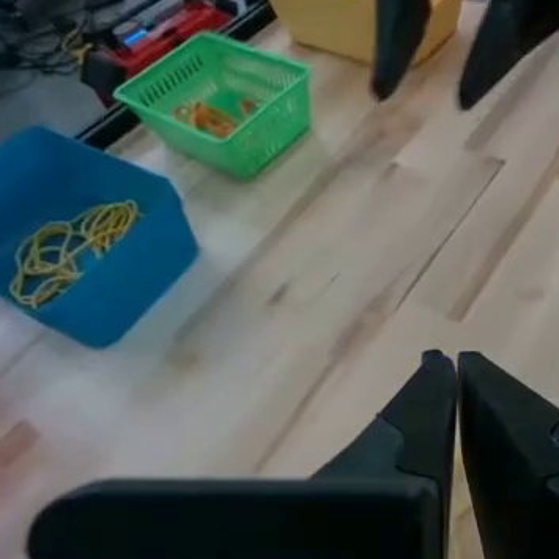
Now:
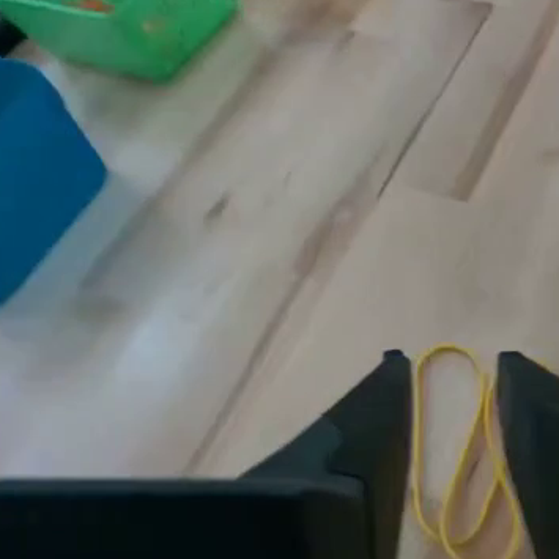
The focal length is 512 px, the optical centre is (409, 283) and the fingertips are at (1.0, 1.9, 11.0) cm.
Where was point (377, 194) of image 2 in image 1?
[396, 306]
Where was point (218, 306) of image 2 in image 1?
[273, 372]
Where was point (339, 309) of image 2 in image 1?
[358, 391]
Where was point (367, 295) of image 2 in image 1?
[379, 384]
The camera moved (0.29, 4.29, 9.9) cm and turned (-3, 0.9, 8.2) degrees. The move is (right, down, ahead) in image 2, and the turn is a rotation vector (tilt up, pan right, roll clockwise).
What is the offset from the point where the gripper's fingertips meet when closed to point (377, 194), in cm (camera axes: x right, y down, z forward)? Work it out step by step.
In image 1: (396, 306)
Lens distortion: small
Corrected for the turn = (396, 306) rotated by (3, -0.9, -8.2) degrees = (389, 281)
Shift in y = 281 - 194 = 87 px
Pixels from centre = 281 - 283 = -2 px
Depth = (focal length * move down - pixels from centre * move ahead) / shift = (512 * 4.29 - (-2) * 9.9) / 87 = (2196.48 - (-19.8)) / 87 = 2216.28 / 87 = 25.5 cm
Right of the camera = (x - centre x) * depth / focal length = (377 - 409) * 25.5 / 512 = -1.6 cm
Down from the camera = (y - centre y) * depth / focal length = (194 - 283) * 25.5 / 512 = -4.4 cm
From the fingertips = (right, down, depth) - fingertips = (-1.6, -4.4, 25.5) - (1.0, 1.9, 11.0) = (-2.6, -6.3, 14.5) cm
Would closing now pinch that exact spot? no
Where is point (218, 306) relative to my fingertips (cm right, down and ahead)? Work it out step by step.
In image 1: (273, 372)
Lens distortion: small
Corrected for the turn = (273, 372) rotated by (3, -0.9, -8.2) degrees = (278, 364)
Shift in x = 278 - 218 = 60 px
Pixels from centre = 278 - 409 = -131 px
Depth = (focal length * move right - pixels from centre * move ahead) / shift = (512 * 0.29 - (-131) * 9.9) / 60 = (148.48 - (-1296.9)) / 60 = 1445.38 / 60 = 24.1 cm
Right of the camera = (x - centre x) * depth / focal length = (218 - 409) * 24.1 / 512 = -9.0 cm
Down from the camera = (y - centre y) * depth / focal length = (306 - 283) * 24.1 / 512 = 1.1 cm
From the fingertips = (right, down, depth) - fingertips = (-9.0, 1.1, 24.1) - (1.0, 1.9, 11.0) = (-10.0, -0.8, 13.1) cm
Would closing now pinch that exact spot? no
